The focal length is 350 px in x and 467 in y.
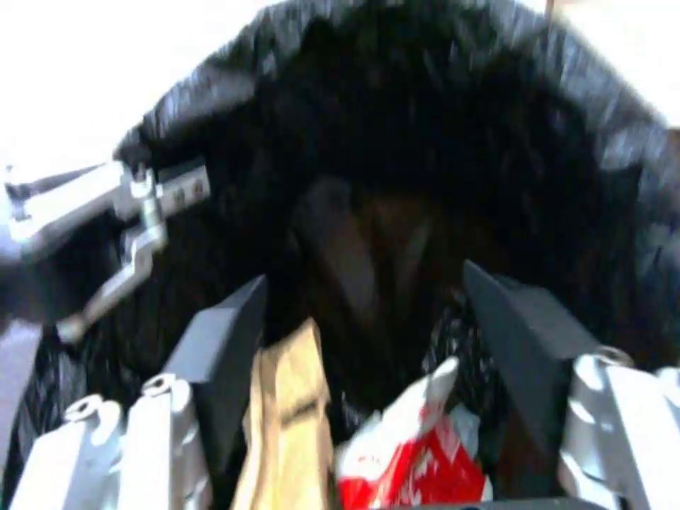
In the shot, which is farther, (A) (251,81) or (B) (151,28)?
(B) (151,28)

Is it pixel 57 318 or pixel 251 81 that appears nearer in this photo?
pixel 57 318

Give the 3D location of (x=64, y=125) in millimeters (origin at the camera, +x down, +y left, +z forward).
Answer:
(-113, 323, 411)

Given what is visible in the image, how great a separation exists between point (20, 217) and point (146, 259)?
5.2 cm

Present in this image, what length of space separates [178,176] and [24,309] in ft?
0.302

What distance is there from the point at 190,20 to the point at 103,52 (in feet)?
0.346

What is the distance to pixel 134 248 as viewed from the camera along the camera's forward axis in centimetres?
18.1

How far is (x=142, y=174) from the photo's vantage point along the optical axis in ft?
0.649

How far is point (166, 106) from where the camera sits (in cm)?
19.6

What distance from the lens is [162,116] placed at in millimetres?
196

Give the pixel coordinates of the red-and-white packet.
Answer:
(418, 460)

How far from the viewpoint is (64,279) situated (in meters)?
0.151

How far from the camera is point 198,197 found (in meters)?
0.231

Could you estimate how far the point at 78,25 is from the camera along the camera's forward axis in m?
0.410

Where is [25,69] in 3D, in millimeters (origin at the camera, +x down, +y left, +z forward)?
(-156, 354, 396)

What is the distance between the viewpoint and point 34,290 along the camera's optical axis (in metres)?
0.146

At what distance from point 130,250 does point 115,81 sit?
0.332 metres

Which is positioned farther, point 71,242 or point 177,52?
point 177,52
